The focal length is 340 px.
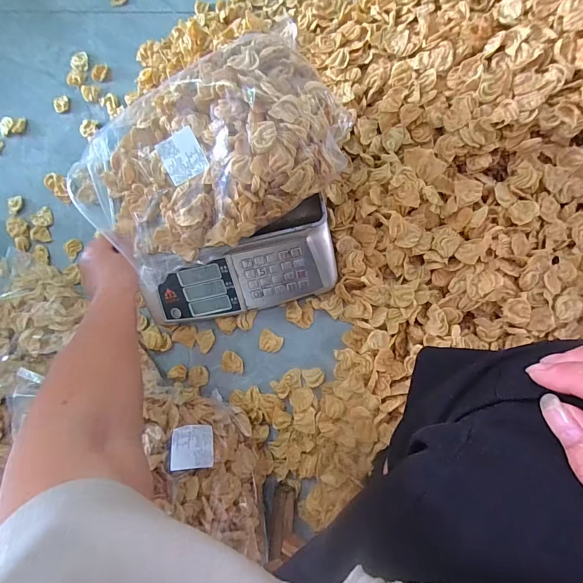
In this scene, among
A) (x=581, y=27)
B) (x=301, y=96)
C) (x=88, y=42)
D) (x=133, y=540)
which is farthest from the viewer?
(x=88, y=42)

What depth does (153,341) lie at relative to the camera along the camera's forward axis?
62.3 cm

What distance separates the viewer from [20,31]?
744 millimetres

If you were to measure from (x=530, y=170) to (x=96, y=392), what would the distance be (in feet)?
2.111

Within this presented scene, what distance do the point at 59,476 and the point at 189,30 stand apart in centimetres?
76.9

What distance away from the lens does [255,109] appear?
0.443 meters

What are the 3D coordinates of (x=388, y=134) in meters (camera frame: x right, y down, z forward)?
(0.166, -0.269, 0.578)

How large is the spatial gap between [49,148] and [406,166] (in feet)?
2.371

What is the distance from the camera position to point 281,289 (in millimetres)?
588

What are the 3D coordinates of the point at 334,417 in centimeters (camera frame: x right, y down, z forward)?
(7.2, 21.2, 56.7)

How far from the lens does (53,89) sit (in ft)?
2.361

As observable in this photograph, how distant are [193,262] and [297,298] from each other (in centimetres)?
19.1

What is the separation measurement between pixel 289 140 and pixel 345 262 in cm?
23.5

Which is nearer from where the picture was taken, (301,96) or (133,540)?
(133,540)

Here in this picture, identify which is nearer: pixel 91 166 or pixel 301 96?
pixel 301 96

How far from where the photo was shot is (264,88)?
430 millimetres

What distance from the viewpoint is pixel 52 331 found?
0.566 metres

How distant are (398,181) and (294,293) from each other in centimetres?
25.4

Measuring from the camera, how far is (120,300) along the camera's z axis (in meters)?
0.376

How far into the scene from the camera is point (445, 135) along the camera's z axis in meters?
0.538

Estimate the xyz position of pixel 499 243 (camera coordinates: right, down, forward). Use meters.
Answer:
(0.316, -0.073, 0.514)

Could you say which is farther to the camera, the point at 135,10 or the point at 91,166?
the point at 135,10

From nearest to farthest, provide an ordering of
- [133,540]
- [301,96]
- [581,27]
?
[133,540], [301,96], [581,27]
